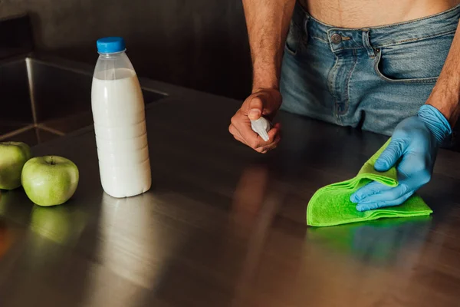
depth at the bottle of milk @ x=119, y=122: 125.0 centimetres.
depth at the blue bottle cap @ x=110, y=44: 120.7 centimetres.
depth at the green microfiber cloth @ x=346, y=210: 125.0 centimetres.
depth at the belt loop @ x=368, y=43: 157.1 centimetres.
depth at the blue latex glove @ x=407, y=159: 127.9 centimetres.
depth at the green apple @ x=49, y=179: 125.3 centimetres.
